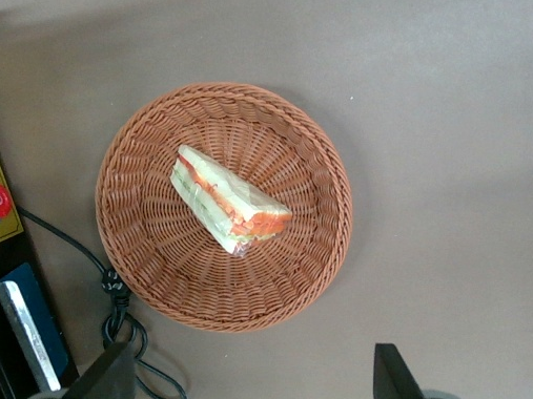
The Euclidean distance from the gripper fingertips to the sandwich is 25.2 cm.
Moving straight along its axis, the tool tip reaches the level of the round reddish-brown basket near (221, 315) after 33.0 cm.
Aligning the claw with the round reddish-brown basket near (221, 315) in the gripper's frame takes 6.9 cm left and 12.4 cm down.
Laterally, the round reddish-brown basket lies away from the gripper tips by 6.9 cm left.
